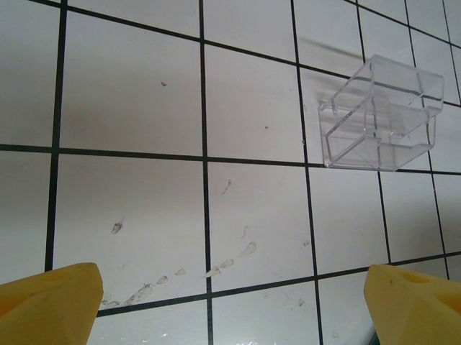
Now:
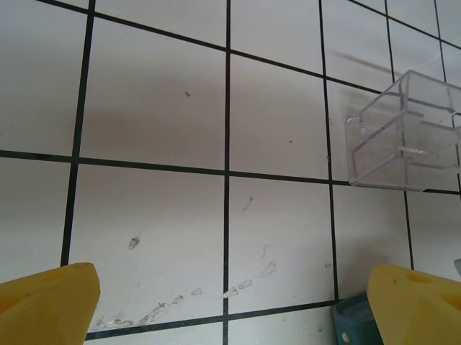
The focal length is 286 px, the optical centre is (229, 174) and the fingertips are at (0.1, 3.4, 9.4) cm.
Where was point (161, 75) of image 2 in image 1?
[137, 66]
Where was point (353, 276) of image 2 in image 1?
[330, 252]
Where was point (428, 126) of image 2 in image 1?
[398, 108]
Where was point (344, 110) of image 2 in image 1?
[317, 95]
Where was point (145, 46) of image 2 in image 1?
[120, 38]
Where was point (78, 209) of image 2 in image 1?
[61, 198]
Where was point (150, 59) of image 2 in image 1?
[125, 51]
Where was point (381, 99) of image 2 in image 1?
[351, 84]
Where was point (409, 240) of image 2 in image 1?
[384, 218]
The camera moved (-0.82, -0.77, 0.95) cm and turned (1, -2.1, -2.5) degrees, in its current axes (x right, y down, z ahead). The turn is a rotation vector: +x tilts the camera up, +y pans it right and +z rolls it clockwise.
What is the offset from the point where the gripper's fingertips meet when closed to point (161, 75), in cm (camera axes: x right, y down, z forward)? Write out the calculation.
Same point in image 1: (137, 66)
Lens distortion: small
Corrected for the turn = (137, 66) rotated by (-1, 2.1, 2.5) degrees = (154, 69)
Shift in x = 154 − 161 = -7 px, too small to triangulate
Depth by eye ≈ 20.1 cm
Right of the camera = (x − centre x) × depth ÷ focal length = (161 − 229) × 20.1 ÷ 286 = -4.8 cm
Down from the camera = (y − centre y) × depth ÷ focal length = (75 − 174) × 20.1 ÷ 286 = -7.0 cm
Offset = (right, down, depth) − fingertips = (-4.8, -7.0, 20.1) − (0.1, 3.4, 9.4) = (-4.9, -10.4, 10.7) cm
If I closed now, would that point be between the fingertips? no
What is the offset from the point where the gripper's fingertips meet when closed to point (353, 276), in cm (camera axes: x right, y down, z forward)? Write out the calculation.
Same point in image 1: (330, 252)
Lens distortion: small
Corrected for the turn = (330, 252) rotated by (-1, 2.1, 2.5) degrees = (339, 263)
Shift in x = 339 − 353 = -14 px
Pixels from centre = 339 − 229 = 110 px
Depth = (focal length × move right − pixels from centre × move ahead) ÷ shift = (286 × (-0.82) − 110 × 0.95) ÷ (-14) = (-234.52 − 104.5) ÷ (-14) = -339.02 ÷ (-14) = 24.2 cm
Right of the camera ≈ 10.6 cm
Down from the camera ≈ 8.8 cm
Offset = (right, down, depth) − fingertips = (10.6, 8.8, 24.2) − (0.1, 3.4, 9.4) = (10.5, 5.4, 14.8) cm
If I closed now, would that point be between the fingertips? no
